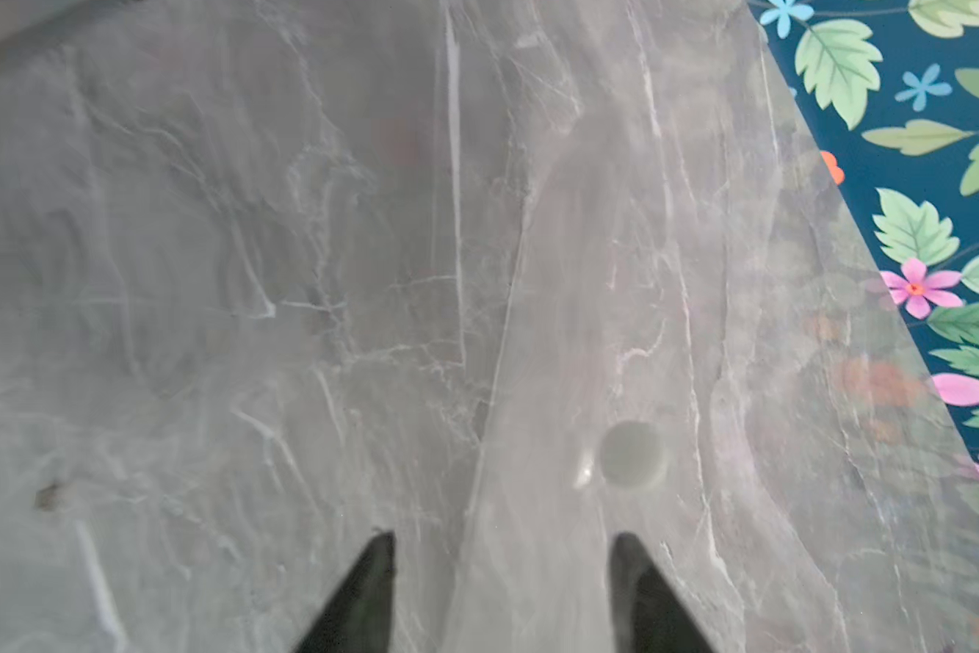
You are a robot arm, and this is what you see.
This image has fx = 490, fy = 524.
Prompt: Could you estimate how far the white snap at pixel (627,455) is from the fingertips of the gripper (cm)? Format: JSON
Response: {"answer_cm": 14.8}

